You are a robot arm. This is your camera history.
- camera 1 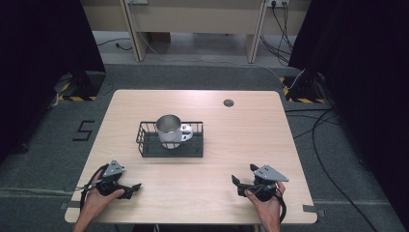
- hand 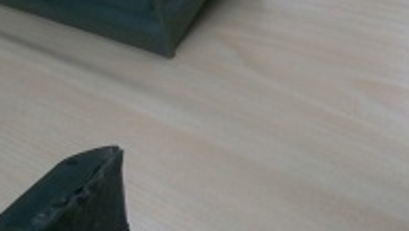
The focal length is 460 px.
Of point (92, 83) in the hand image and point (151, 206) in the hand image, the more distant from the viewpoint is point (92, 83) in the hand image.
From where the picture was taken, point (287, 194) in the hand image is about 172 mm away.
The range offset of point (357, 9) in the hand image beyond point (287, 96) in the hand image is 47 mm.
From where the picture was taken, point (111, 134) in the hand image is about 213 mm away.
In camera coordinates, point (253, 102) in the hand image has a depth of 214 mm.
